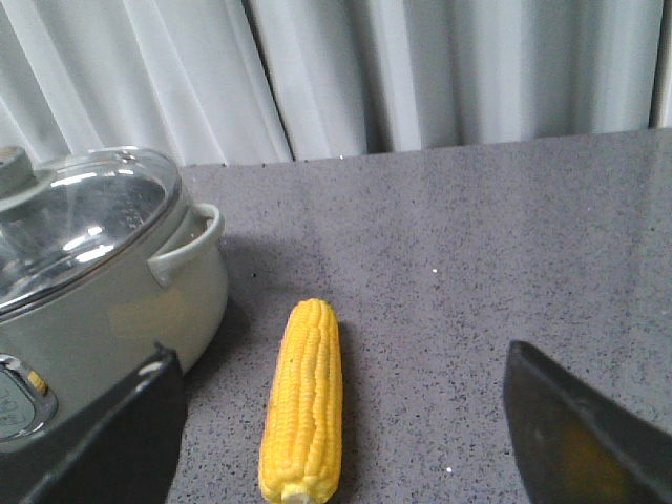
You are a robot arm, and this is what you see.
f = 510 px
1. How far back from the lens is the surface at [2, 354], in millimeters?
313 millimeters
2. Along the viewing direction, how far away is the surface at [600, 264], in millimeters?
434 millimeters
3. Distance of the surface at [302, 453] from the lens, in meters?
0.292 meters
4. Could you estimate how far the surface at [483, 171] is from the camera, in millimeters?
596 millimeters
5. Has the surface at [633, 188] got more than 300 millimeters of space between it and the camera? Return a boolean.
true
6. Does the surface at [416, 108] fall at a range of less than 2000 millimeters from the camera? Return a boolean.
true
